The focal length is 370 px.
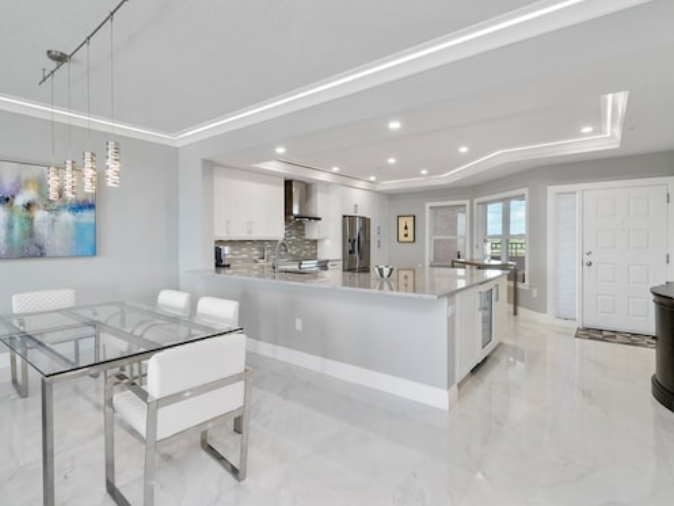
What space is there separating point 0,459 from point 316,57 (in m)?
3.07

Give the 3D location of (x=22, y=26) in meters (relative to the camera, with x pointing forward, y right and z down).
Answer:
(2.26, -1.88, -1.36)

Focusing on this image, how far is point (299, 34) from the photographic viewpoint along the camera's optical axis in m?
2.28

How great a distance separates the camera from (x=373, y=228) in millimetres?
7809

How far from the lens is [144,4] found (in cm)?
203

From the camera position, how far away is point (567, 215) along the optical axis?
201 inches

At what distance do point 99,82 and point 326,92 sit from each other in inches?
72.1

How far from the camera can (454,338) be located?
2875 millimetres

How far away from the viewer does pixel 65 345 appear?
2077 mm

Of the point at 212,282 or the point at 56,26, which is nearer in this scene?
the point at 56,26

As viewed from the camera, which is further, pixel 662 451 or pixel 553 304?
pixel 553 304

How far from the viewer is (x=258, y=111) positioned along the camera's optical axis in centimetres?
362

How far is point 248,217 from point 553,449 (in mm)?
4258

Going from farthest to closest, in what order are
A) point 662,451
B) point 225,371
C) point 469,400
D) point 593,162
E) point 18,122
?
point 593,162 → point 18,122 → point 469,400 → point 662,451 → point 225,371

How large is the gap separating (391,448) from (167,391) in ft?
4.41

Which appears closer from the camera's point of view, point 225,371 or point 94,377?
point 225,371

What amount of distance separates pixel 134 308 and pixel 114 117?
7.05 feet

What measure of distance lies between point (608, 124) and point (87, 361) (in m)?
4.80

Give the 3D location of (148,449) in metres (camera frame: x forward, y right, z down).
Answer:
(1.62, -0.79, 0.82)

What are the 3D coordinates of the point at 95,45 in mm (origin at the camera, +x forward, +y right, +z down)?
(2468, -1579, -1364)

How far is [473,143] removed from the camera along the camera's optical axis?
447 centimetres

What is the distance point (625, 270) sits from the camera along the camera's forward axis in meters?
4.64

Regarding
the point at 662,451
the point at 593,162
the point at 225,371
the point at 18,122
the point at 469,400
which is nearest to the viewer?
the point at 225,371
